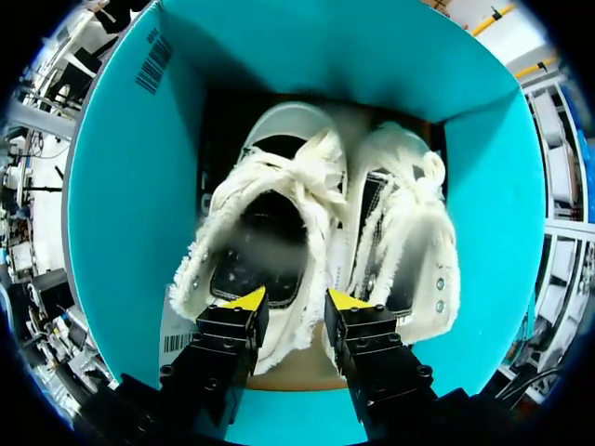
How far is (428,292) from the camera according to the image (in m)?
0.128

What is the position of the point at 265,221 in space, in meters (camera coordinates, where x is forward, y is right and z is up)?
(0.132, -0.022, -0.001)

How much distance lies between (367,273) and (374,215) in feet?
0.143

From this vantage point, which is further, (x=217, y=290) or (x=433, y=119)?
(x=433, y=119)

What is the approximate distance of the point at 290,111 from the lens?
134 mm

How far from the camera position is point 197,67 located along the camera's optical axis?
0.113m

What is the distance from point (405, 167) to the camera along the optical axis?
0.431ft

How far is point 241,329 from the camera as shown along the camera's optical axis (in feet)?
0.236

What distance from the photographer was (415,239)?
137mm

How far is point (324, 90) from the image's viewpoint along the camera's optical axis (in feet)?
0.546

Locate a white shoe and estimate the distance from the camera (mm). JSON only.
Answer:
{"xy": [265, 232], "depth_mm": 130}

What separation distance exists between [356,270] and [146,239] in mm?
145

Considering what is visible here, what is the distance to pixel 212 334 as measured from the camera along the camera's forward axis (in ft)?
0.229

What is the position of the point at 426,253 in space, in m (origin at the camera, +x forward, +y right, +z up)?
(0.137, 0.106, -0.027)

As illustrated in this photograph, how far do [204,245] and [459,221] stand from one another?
0.222 m

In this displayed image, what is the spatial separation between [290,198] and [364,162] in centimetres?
7.7

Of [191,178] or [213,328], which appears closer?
[213,328]

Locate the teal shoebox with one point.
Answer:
(108, 196)

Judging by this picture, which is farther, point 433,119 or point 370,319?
point 433,119
